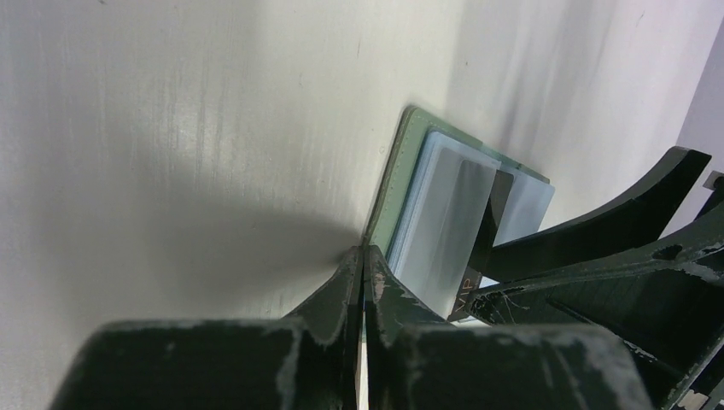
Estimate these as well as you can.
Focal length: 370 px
Weighing the point at (505, 261) against the point at (651, 100) for camera distance, the nearer is the point at (505, 261).
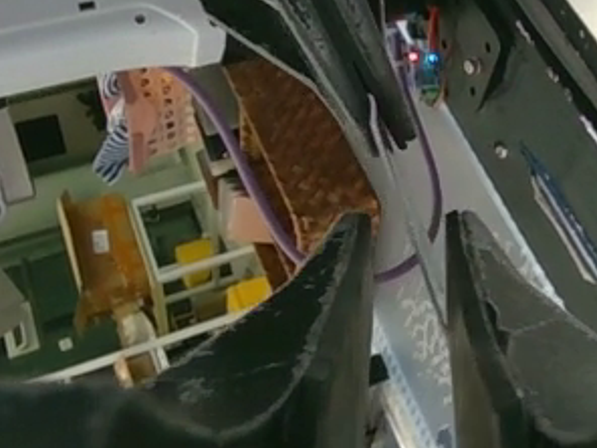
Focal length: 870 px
Weighing the point at (311, 39) against the point at (561, 55) for camera distance, the nearer is the point at (311, 39).
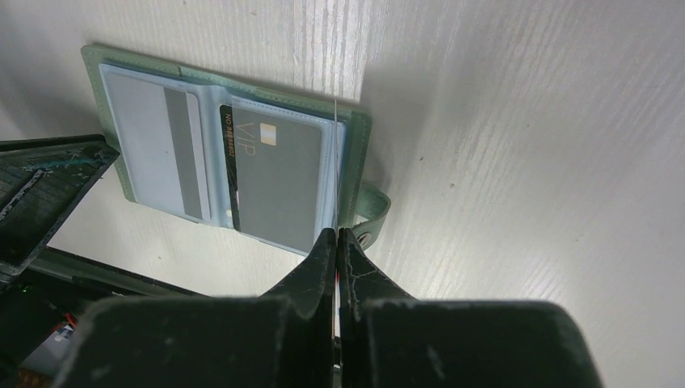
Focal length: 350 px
Weighing the point at (562, 148) against the point at (288, 215) for camera distance, the nearer is the point at (562, 148).
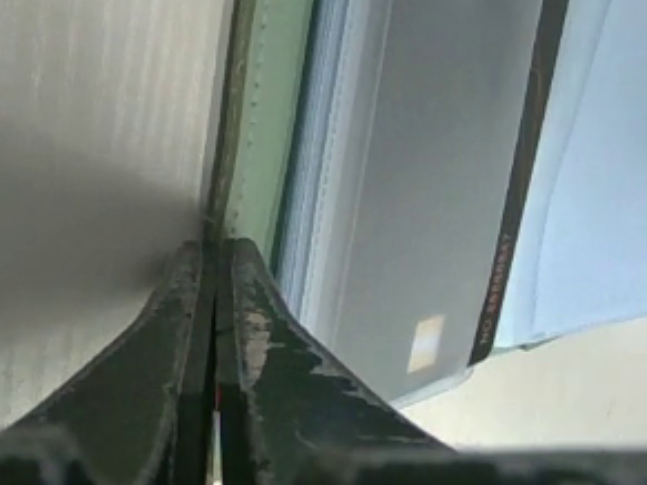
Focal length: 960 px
Weighing the point at (259, 392) against the point at (485, 145) for camera distance, the nearer is the point at (259, 392).
